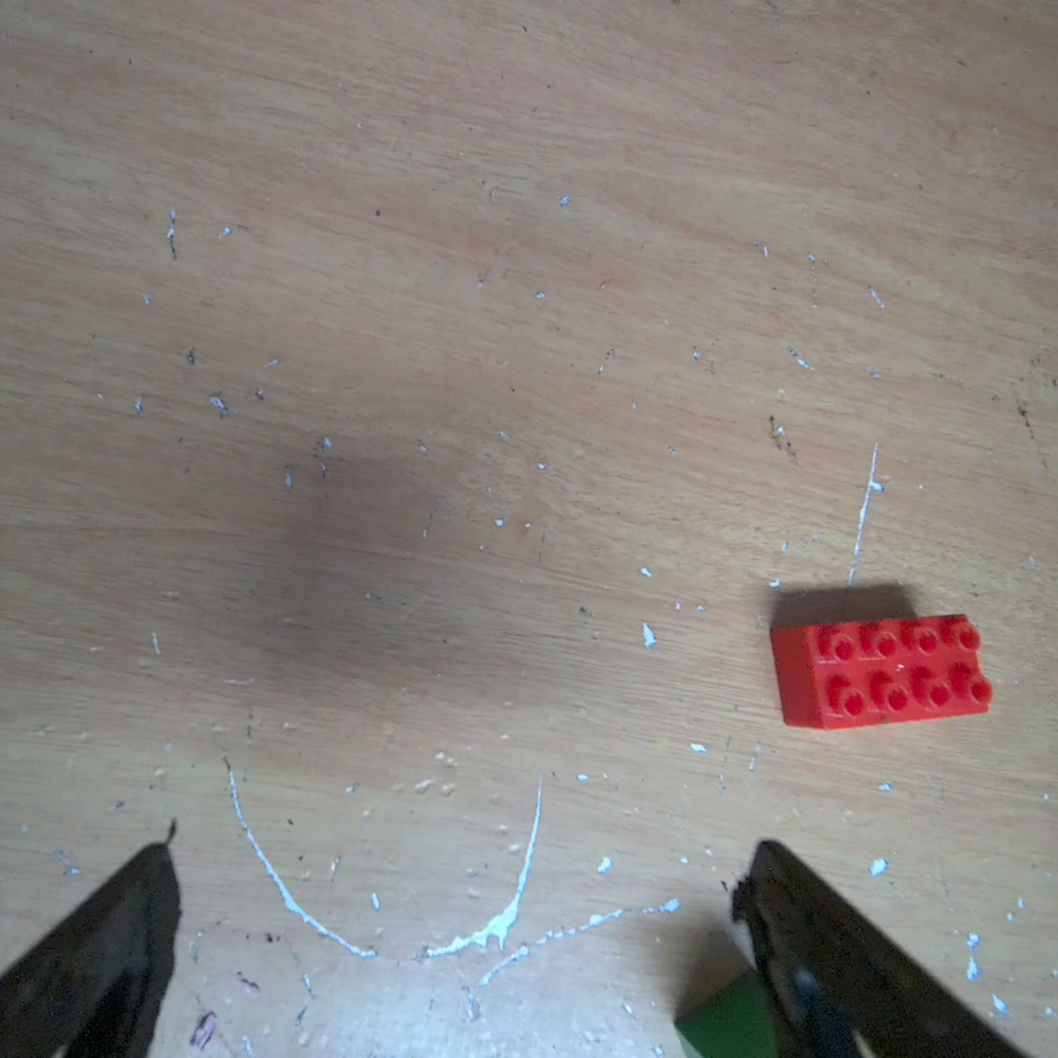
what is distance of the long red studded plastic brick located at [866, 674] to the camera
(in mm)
about 200mm
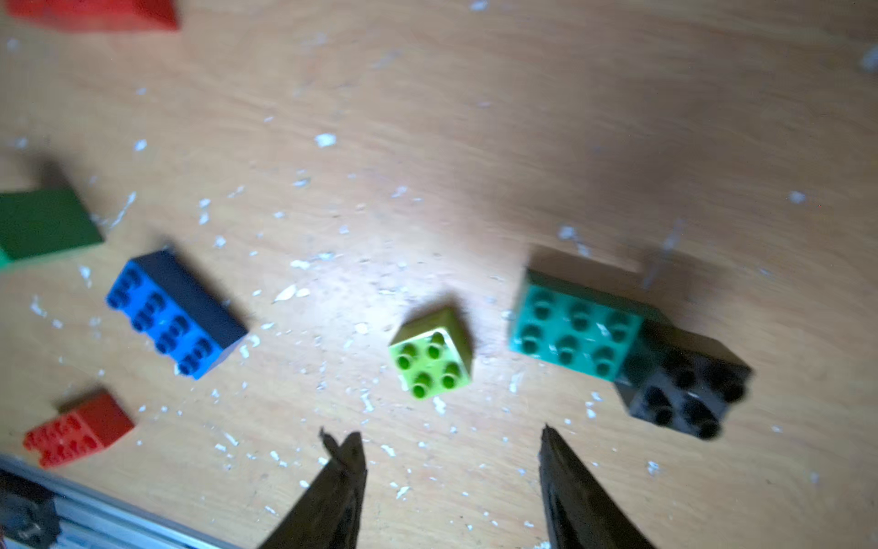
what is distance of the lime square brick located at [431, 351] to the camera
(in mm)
about 143mm
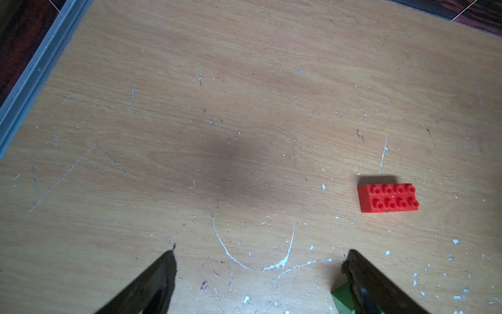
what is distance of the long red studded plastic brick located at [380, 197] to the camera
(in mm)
about 218mm
